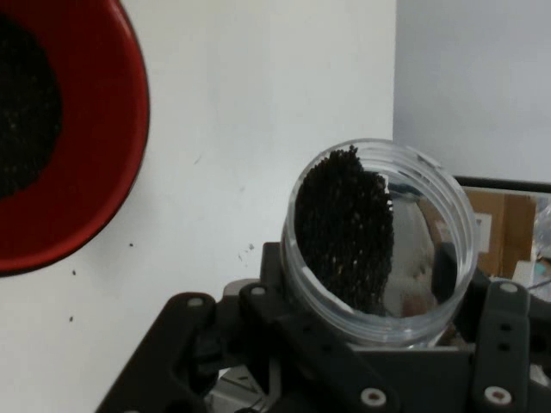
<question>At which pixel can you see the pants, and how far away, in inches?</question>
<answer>not in frame</answer>
<question>Point to a red bowl, then give the depth in inches.</question>
<answer>(103, 171), 11.3 inches</answer>
